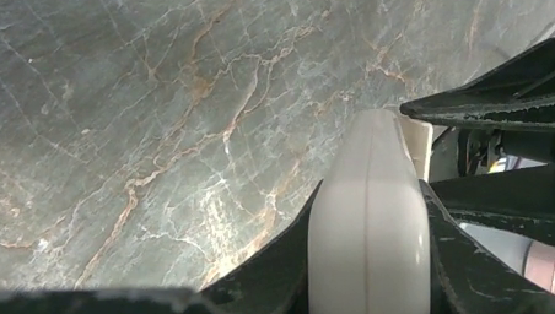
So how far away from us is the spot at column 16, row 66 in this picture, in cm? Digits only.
17.1
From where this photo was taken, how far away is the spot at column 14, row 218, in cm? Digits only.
18.2
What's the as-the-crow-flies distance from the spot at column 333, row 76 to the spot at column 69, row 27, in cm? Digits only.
14.7
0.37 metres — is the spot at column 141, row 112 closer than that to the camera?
Yes.
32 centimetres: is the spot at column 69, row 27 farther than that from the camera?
No.
